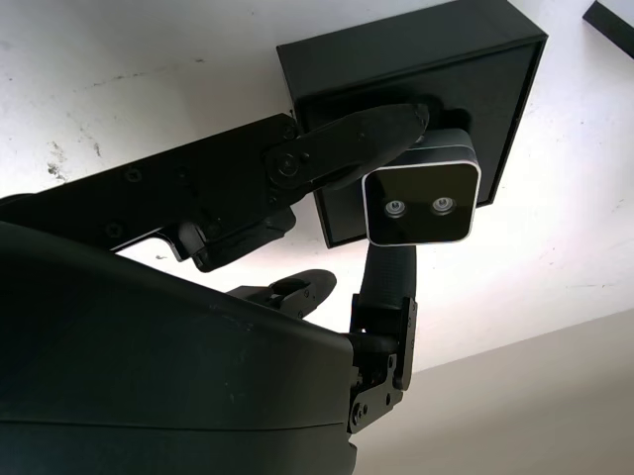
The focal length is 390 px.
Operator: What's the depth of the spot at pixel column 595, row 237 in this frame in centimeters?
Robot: about 34.3 centimetres
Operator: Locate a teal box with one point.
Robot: not in this picture
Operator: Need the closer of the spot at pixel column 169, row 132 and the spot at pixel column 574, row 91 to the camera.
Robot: the spot at pixel column 169, row 132
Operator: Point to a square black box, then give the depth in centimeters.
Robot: column 416, row 78, 12.2 centimetres
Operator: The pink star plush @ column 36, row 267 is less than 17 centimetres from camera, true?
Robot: pink star plush not found
